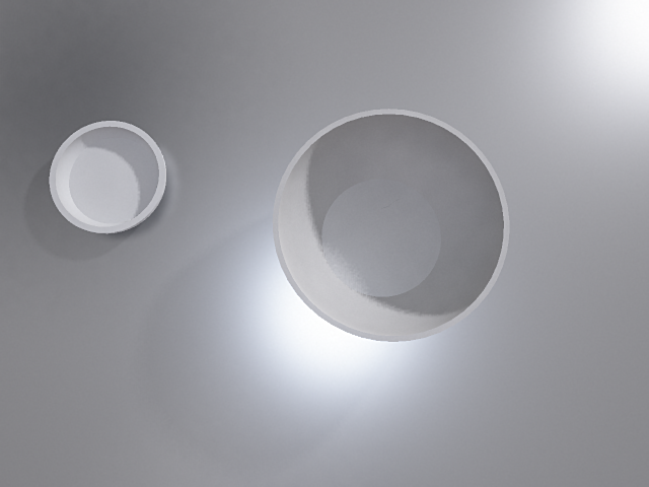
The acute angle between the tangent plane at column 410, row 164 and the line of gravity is 37 degrees.
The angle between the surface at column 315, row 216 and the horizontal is 50 degrees.
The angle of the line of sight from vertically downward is 9 degrees.
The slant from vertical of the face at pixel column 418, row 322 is 21 degrees.
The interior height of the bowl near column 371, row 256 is 40 mm.
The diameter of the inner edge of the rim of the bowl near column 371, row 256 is 95 mm.
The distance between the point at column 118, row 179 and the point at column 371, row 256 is 133 mm.
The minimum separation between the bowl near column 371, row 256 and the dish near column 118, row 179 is 65 mm.
